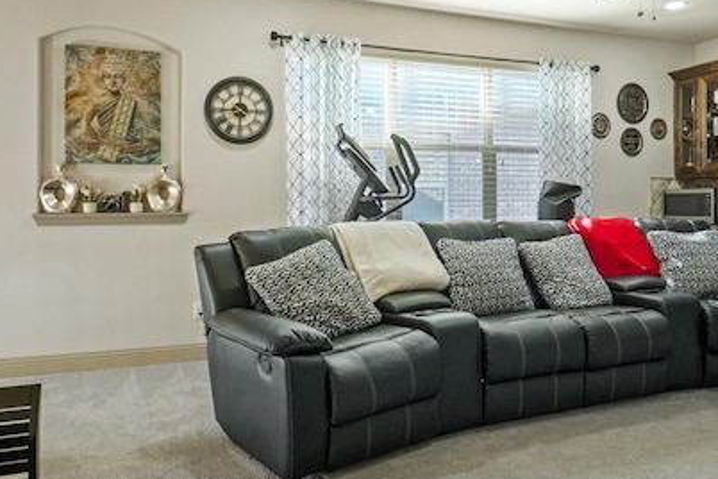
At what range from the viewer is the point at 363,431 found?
2.42 m

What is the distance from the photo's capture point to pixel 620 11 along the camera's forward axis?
15.5 feet

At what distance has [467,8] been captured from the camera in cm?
474

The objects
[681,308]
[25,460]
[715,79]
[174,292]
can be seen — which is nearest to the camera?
[25,460]

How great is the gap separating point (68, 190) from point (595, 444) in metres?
3.42

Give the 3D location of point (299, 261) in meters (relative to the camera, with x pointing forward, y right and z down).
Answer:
(2.90, -0.27, 0.10)

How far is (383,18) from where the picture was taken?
4.73 m

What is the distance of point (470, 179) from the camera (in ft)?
16.7

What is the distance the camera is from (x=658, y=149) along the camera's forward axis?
5.62 m

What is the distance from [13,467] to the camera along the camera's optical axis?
155 centimetres

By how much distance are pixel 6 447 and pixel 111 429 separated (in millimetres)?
1586

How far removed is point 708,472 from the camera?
2.27 meters

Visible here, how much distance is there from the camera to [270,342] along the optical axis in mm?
2332

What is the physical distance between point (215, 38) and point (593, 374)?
129 inches

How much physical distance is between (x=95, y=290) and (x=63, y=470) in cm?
181

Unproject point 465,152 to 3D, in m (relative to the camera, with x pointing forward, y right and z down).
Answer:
(5.05, 0.88, -0.72)

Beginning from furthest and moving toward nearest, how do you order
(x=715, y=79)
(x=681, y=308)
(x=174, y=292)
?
1. (x=715, y=79)
2. (x=174, y=292)
3. (x=681, y=308)

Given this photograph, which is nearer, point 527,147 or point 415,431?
point 415,431

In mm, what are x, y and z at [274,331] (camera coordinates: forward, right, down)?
(2376, -307, 336)

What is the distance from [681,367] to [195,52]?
362 centimetres

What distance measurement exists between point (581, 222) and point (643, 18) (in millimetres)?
2270

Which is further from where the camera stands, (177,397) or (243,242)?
(177,397)
